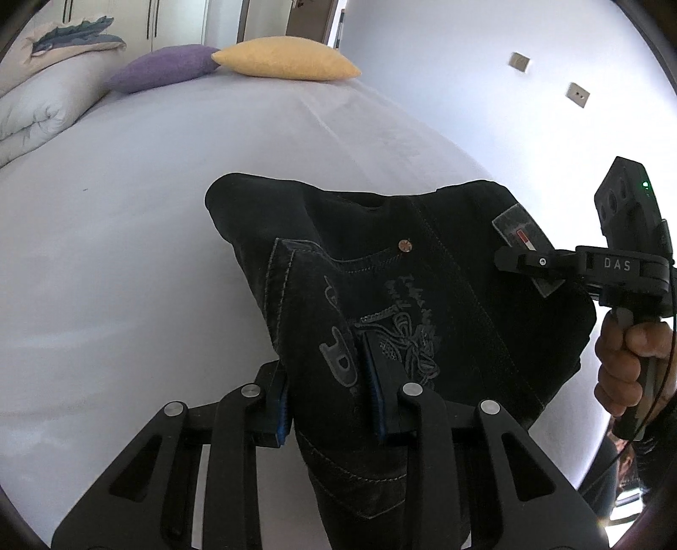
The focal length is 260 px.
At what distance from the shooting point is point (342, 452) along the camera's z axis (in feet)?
0.258

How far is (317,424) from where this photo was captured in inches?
3.24

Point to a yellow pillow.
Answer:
(284, 59)

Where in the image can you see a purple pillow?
[165, 68]

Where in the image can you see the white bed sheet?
[127,254]

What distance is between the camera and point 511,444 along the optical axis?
4.9 cm

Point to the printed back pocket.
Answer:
(384, 332)

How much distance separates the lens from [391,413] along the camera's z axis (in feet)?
0.228

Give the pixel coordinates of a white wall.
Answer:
[487, 85]

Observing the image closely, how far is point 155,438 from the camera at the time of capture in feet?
0.168
